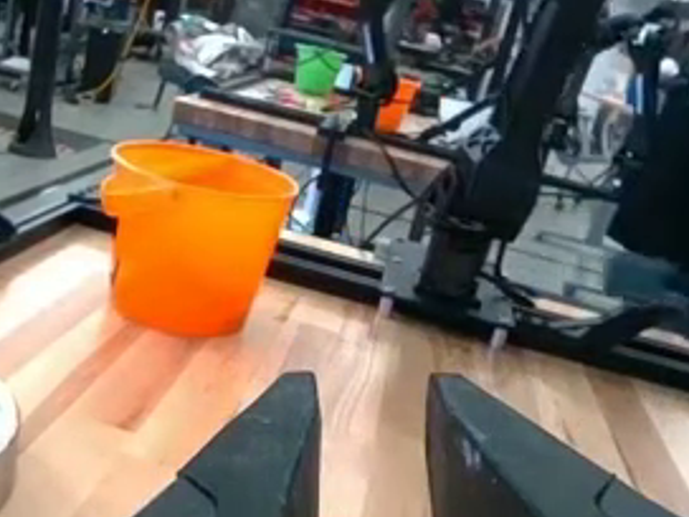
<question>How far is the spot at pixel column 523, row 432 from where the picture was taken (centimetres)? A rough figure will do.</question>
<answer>9</answer>
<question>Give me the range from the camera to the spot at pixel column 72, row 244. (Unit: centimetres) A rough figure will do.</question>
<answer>74</answer>
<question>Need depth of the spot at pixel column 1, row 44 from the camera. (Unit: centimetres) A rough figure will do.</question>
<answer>563</answer>
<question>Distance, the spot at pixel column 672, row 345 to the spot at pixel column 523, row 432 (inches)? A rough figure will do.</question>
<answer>33</answer>
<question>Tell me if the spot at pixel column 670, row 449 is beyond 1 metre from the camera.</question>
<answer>No.</answer>
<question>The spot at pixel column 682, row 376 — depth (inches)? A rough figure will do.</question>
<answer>31</answer>
